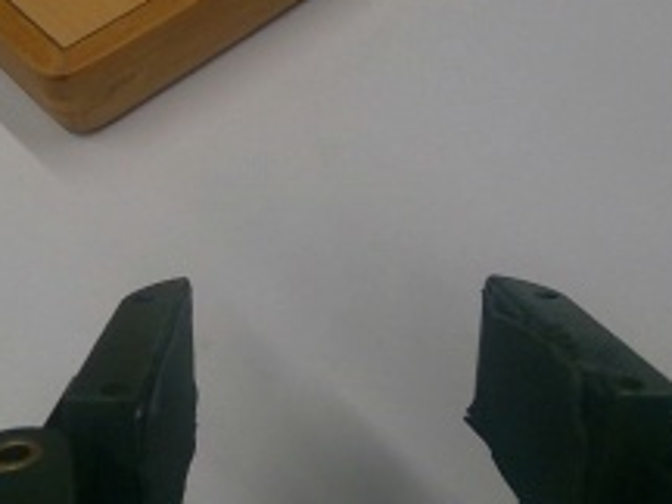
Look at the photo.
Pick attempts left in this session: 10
1. how far away is the surface at (213, 38) from the camera in this shot
Estimated at 18.5 cm.
2. Which is more close to camera, the board @ (135, 1) or the surface at (135, 402)?
Going with the surface at (135, 402).
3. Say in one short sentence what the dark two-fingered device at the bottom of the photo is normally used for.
It is used for grasping and holding objects.
4. Which is at a greater distance from the camera, the surface at (502, 365) or the surface at (356, 98)?
That would be the surface at (356, 98).
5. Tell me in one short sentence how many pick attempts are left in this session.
There are 10 pick attempts left.
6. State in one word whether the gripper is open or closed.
Open
7. Estimate depth: the surface at (514, 85).
Maybe 18.9 cm.
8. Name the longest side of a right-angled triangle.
The hypotenuse
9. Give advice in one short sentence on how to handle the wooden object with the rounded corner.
Grip it firmly by its edge and avoid scratching the wood.
